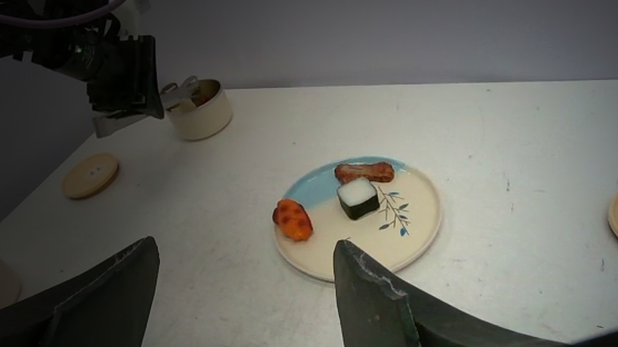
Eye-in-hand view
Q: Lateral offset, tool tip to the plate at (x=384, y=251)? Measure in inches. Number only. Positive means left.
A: -5.6
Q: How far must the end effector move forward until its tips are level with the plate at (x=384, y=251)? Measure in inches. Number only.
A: 7.3
